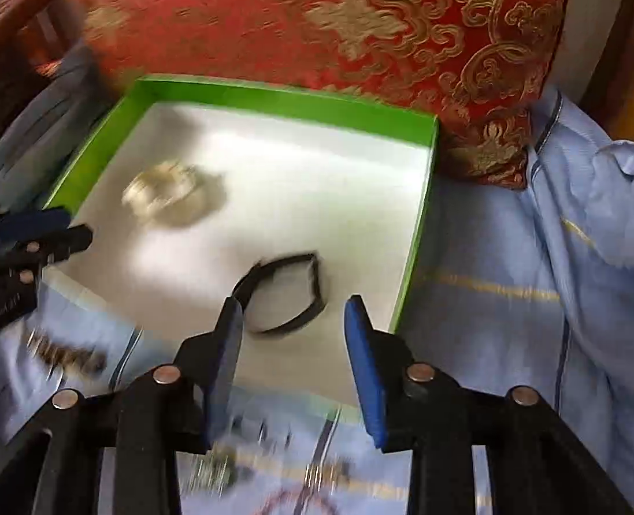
How much depth separates the point at x=217, y=465 from the point at x=41, y=119? Roughly is fine. Use a full sentence. From the viewpoint, the point at x=41, y=119 is farther than the point at x=217, y=465 by approximately 3 inches.
please estimate depth for the point at x=504, y=118
Roughly is fine. Use a full sentence. The point at x=504, y=118 lies at roughly 9 inches from the camera.
What's the distance to the point at x=510, y=257 from the camera position? Roughly is fine. Use a full sentence. The point at x=510, y=257 has a depth from the camera of 10 inches.
does the point at x=437, y=320 sit further than 20 inches away from the lens
Reply YES or NO. NO
